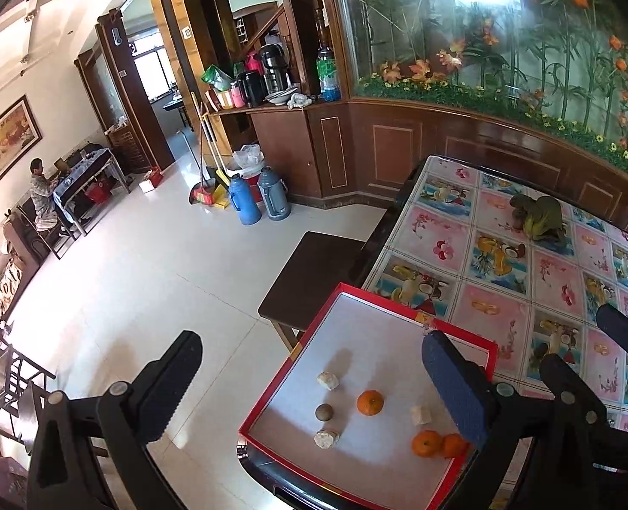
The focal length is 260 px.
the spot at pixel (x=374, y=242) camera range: 50 cm.
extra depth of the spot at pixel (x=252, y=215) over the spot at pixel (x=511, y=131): 87 cm.
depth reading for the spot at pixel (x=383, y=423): 27 cm.
